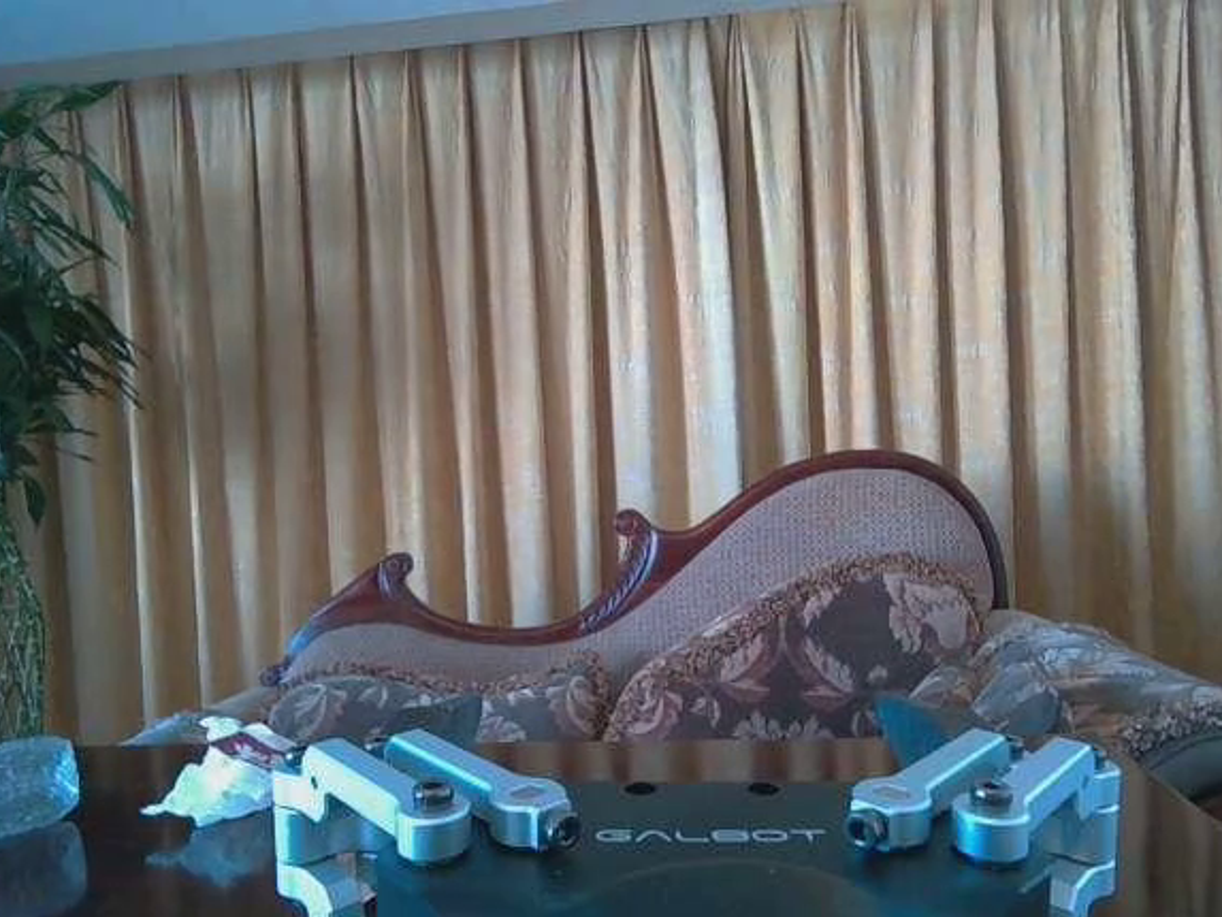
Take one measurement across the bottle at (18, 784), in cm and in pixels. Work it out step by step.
Actual span: about 6.1 cm
Edge pixels: (8, 743), (30, 830)
Span in pixels = sqrt((30 - 8)^2 + (830 - 743)^2) = 90 px
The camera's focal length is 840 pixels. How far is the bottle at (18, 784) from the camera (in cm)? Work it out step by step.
Distance = focal length * actual span / span in pixels = 840 * 6.1 / 90 = 56.9 cm
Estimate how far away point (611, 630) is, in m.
1.887
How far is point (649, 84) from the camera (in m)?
2.372
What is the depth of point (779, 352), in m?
2.388
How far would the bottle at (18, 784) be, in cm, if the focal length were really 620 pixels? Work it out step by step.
Distance = focal length * actual span / span in pixels = 620 * 6.1 / 90 = 42.0 cm
